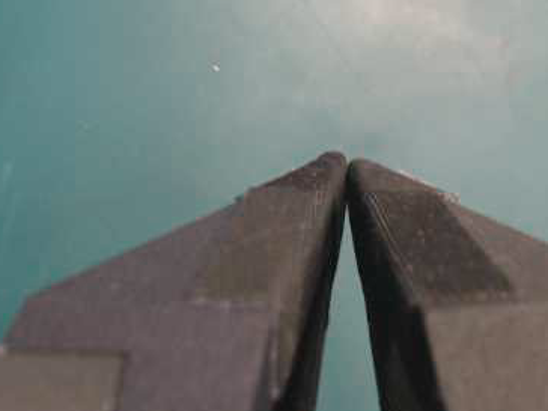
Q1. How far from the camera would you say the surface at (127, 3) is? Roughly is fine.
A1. 23 centimeters

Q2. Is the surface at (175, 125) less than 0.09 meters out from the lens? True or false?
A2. false

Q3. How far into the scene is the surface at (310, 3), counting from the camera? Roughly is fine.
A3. 23 centimeters

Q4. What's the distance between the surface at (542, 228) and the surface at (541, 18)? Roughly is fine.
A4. 6 centimeters

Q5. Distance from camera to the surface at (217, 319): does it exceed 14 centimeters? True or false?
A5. false

